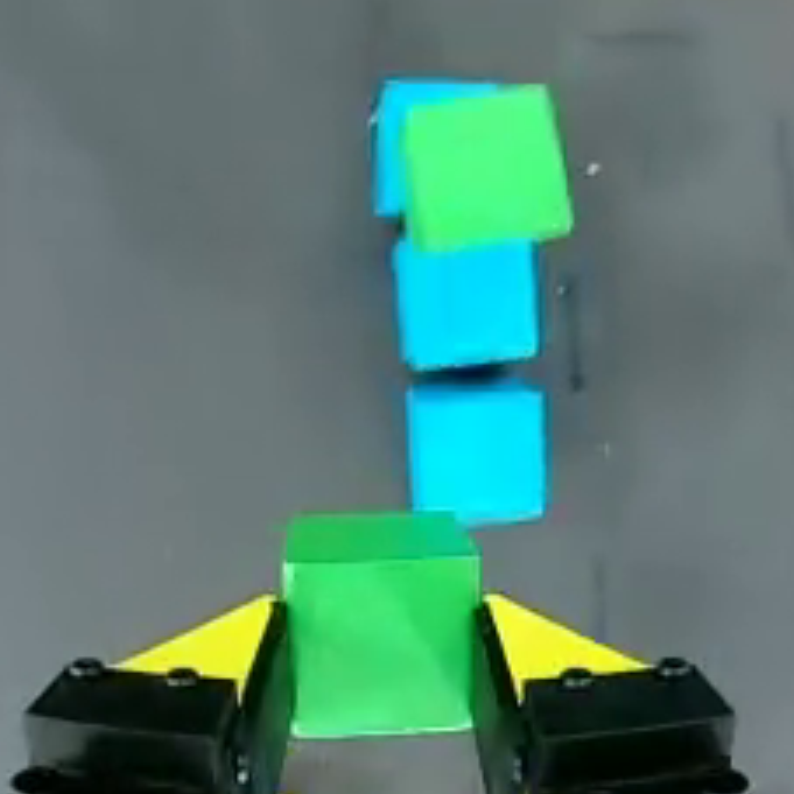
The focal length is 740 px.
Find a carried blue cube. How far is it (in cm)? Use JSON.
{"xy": [473, 431], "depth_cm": 17.4}
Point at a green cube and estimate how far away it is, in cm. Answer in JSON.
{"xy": [480, 155], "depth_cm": 14.1}
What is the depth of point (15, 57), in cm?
18.5
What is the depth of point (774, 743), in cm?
22.3
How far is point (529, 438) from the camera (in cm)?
17.5
